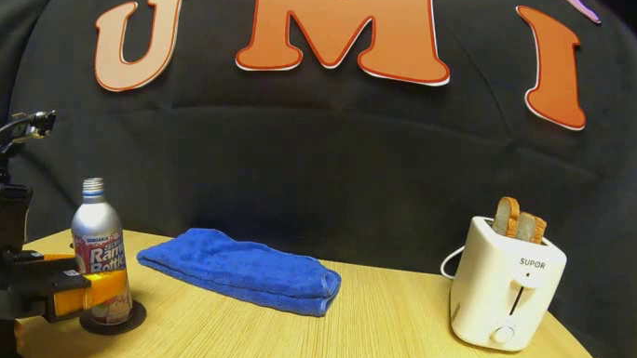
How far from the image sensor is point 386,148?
519 millimetres

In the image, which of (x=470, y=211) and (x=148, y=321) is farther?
(x=470, y=211)

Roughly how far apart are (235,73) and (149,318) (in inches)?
19.70

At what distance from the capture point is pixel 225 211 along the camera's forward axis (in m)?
0.598

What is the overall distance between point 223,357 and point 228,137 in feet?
1.468

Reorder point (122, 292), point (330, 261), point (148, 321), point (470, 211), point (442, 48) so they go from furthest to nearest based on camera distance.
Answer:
point (330, 261) > point (470, 211) > point (442, 48) > point (148, 321) > point (122, 292)

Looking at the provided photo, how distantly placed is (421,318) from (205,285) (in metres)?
0.346

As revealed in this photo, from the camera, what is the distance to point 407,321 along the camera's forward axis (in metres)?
0.381

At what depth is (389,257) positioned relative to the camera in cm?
56.2

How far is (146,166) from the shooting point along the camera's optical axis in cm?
59.8

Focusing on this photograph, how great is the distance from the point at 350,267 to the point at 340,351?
0.279 meters

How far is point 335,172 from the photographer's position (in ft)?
1.790

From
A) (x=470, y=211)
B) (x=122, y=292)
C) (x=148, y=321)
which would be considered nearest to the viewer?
(x=122, y=292)

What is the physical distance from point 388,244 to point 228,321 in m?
0.346

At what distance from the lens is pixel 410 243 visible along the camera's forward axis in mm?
547

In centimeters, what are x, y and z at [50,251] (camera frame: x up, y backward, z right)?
(-14.6, -44.6, -59.1)

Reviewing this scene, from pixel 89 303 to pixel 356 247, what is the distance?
47.4 centimetres

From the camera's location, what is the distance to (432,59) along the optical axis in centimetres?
46.2

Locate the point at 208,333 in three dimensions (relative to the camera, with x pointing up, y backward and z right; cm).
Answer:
(-21.1, -29.8, -13.2)

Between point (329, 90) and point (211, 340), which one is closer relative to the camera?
point (211, 340)

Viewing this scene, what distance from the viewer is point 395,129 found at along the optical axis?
50.7 cm

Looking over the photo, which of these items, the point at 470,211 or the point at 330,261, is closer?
the point at 470,211

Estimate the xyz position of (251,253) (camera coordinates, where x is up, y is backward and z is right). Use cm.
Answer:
(-15.6, -52.7, -12.3)
